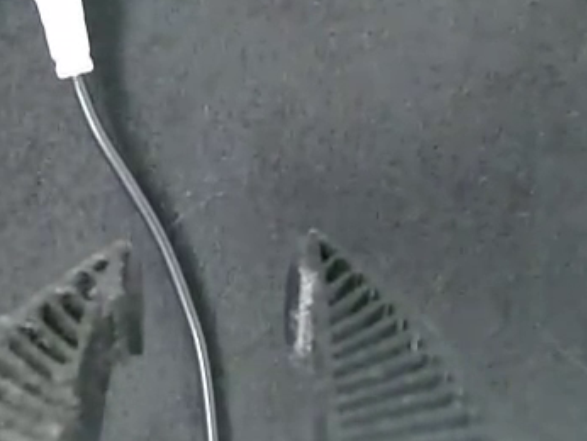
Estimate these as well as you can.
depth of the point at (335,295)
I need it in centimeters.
about 11.5 cm
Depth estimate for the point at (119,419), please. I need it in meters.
about 0.167 m
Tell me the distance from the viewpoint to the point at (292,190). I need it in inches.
about 6.6 in
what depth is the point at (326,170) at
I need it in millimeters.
about 169 mm
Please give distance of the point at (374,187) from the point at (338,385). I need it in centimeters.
about 7.8 cm
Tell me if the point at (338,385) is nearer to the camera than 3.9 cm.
no
